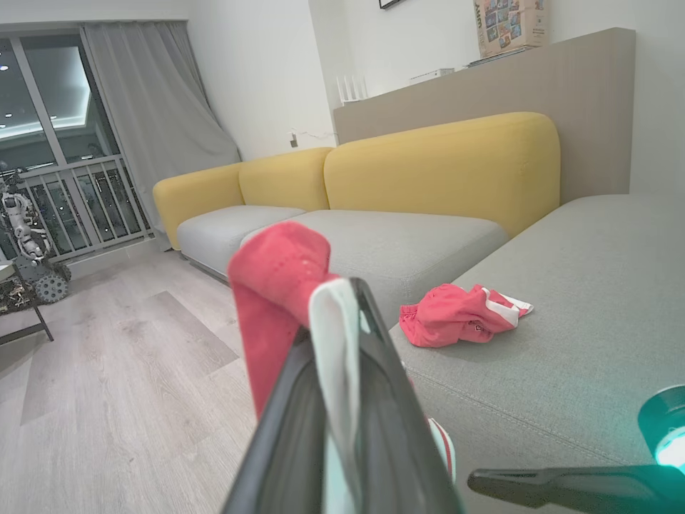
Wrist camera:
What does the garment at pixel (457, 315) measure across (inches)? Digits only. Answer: 3.3
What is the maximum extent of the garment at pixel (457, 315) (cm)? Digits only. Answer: 22.9
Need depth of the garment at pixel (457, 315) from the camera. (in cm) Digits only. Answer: 54.0
